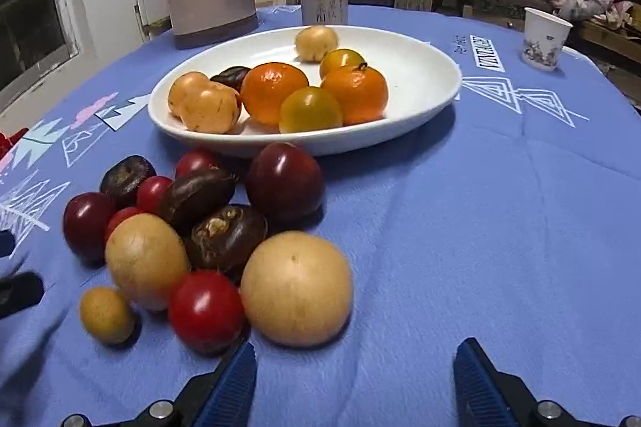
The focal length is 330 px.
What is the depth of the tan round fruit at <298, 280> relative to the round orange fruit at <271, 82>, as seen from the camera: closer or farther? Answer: Closer
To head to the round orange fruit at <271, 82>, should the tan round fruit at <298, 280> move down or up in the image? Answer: Up
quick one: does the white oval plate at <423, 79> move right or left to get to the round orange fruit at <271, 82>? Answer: Left
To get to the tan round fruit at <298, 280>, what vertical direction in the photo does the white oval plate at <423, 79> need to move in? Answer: Down
